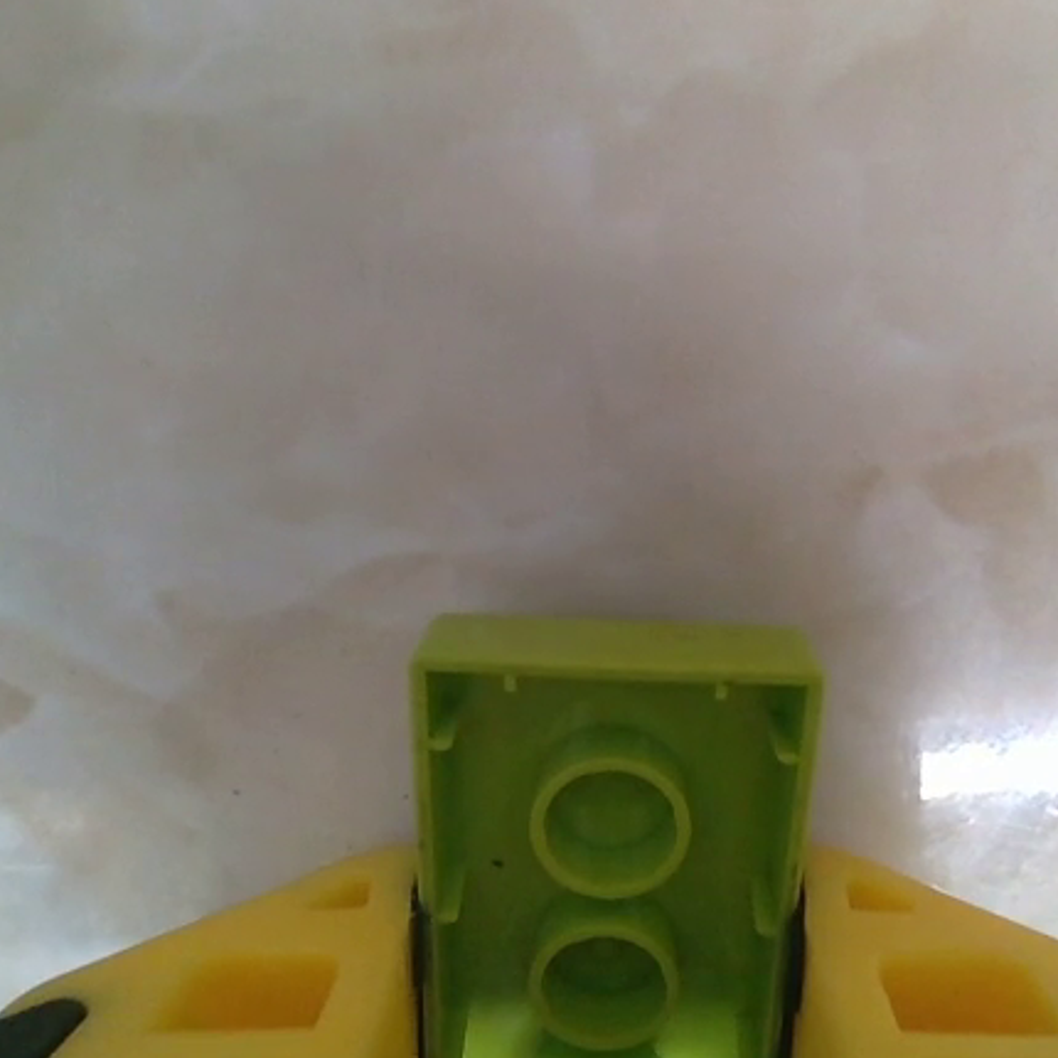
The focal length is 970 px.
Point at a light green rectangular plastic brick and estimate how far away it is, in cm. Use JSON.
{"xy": [618, 768], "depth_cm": 7.4}
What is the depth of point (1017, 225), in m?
0.078
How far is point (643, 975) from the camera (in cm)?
8.3
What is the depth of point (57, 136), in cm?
7.8
